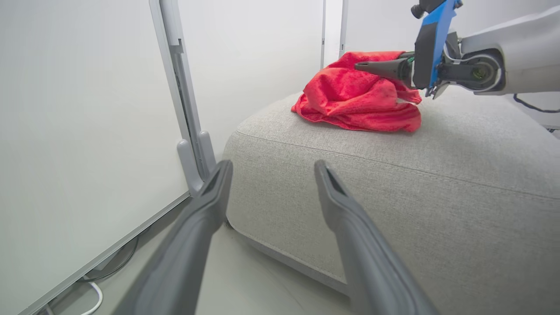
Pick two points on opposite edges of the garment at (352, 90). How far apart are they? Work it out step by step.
Actual size ≈ 18.8 cm
Edge pixels: (303, 90), (417, 92)
Size in the image = √((417 - 303)² + (92 - 90)²) = 114 px
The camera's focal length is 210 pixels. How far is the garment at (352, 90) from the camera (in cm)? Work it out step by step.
Depth = focal length × actual size / size in the image = 210 × 18.8 / 114 = 34.6 cm
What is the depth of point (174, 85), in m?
0.564
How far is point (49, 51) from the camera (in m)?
0.339
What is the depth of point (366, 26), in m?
1.060
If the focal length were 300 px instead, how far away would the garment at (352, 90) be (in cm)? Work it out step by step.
Depth = focal length × actual size / size in the image = 300 × 18.8 / 114 = 49.5 cm
